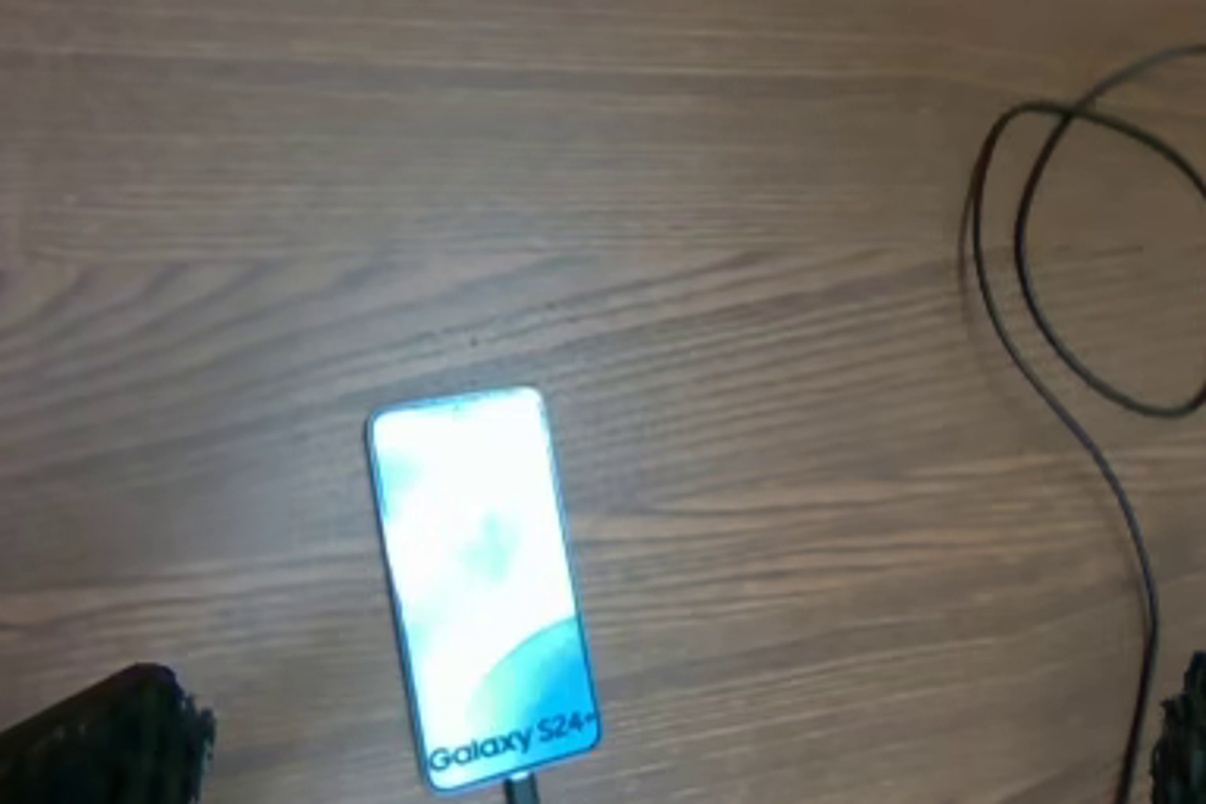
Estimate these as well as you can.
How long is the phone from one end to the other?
0.157 m
